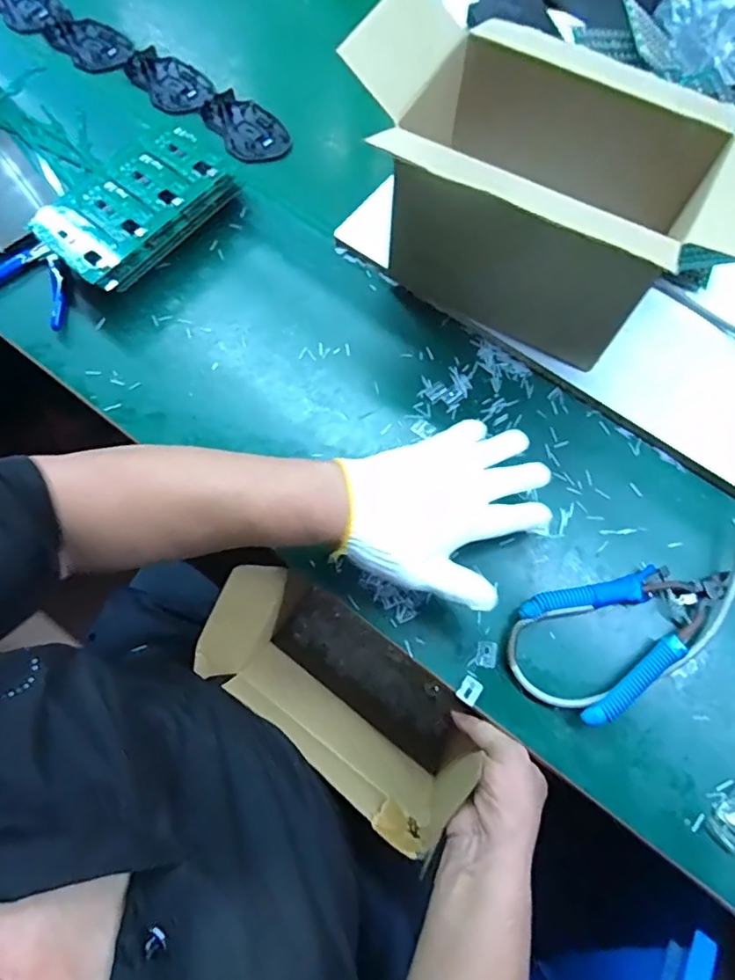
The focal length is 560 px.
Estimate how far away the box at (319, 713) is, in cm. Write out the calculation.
Opposite edges: (219, 595), (459, 808)
True size: about 31.2 cm
Size in pixels = sqrt((459 - 219)^2 + (808 - 595)^2) = 321 px
Distance from the camera = focal length * true size / size in pixels = 560 * 31.2 / 321 = 54.4 cm
